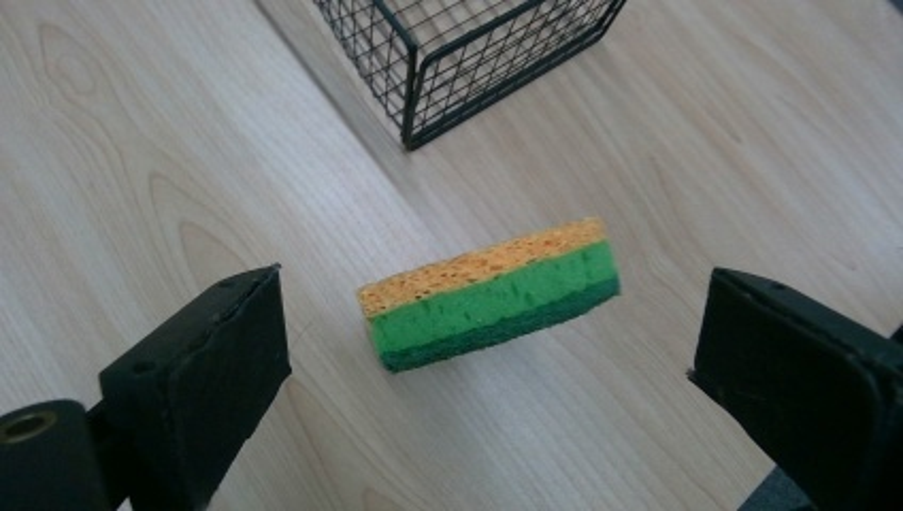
- Length of the sponge? [cm] Roughly is fine. Say it as you would aloud.
- Seven centimetres
- need distance the basket located at (444, 54) to the sponge located at (456, 305)
[cm] Roughly is fine. Say it as you would aloud.
- Ten centimetres
- closest to cam between the basket and the sponge?
- The sponge
- Does the sponge stretch wider than 1.2 centimetres?
- Yes
